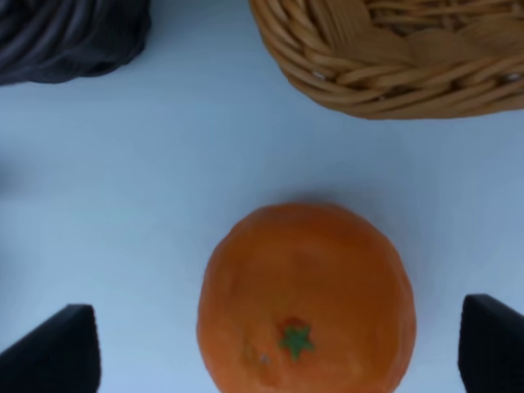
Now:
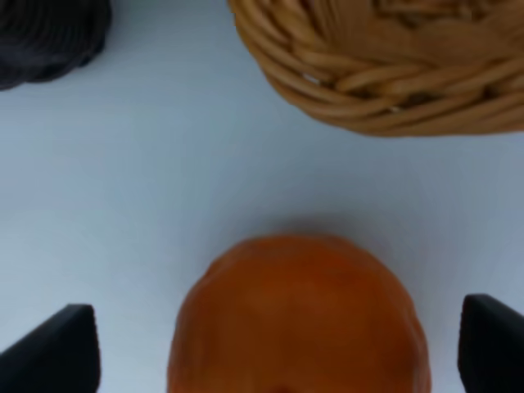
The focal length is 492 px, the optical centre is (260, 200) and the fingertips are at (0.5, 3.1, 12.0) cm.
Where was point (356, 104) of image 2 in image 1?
[352, 93]
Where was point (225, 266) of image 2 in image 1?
[245, 227]
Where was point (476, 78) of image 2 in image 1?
[446, 74]
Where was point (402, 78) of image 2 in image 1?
[387, 74]
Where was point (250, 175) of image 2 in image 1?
[265, 156]
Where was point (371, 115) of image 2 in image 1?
[363, 102]
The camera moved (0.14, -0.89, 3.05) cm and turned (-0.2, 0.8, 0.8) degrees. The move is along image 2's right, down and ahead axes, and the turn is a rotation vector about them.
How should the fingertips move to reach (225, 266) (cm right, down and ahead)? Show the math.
In image 1: (245, 227)
Lens distortion: small
Without the rotation = (245, 227) rotated by (0.2, -0.8, -0.8) degrees = (238, 226)
Disparity in y = 226 - 266 = -40 px
Pixels from centre = 226 - 200 = 26 px
Depth = (focal length * move down - pixels from centre * move ahead) / disparity = (492 * (-0.89) - 26 * 3.05) / (-40) = (-437.88 - 79.3) / (-40) = -517.18 / (-40) = 12.9 cm
Right of the camera = (x - centre x) * depth / focal length = (225 - 260) * 12.9 / 492 = -0.9 cm
Down from the camera = (y - centre y) * depth / focal length = (266 - 200) * 12.9 / 492 = 1.7 cm
From the fingertips = (right, down, depth) - fingertips = (-0.9, 1.7, 12.9) - (0.5, 3.1, 12.0) = (-1.4, -1.4, 0.9) cm
Between the fingers? maybe
